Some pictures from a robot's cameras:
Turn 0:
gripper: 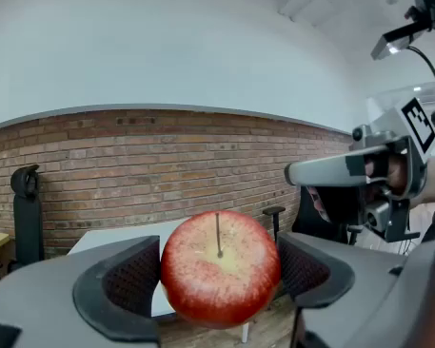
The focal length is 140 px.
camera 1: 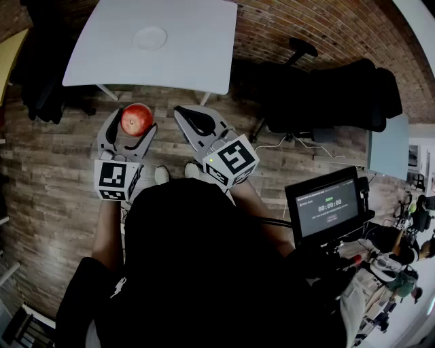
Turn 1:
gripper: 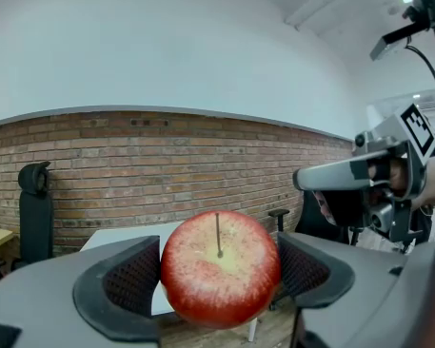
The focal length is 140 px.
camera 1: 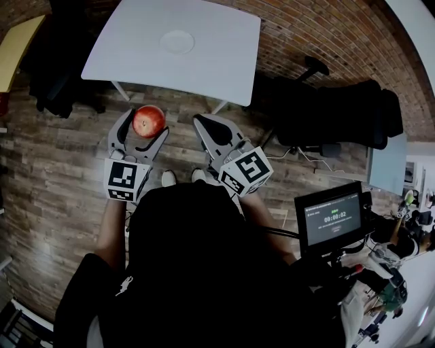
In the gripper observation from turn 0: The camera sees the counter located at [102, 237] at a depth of 60.2 cm.
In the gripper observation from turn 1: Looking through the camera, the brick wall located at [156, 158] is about 80.1 cm away.
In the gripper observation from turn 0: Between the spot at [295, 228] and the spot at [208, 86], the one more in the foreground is the spot at [208, 86].
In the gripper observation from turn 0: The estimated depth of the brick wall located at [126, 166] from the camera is 72.8 cm.
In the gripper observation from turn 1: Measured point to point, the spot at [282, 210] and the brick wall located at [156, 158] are 97.7 cm apart.
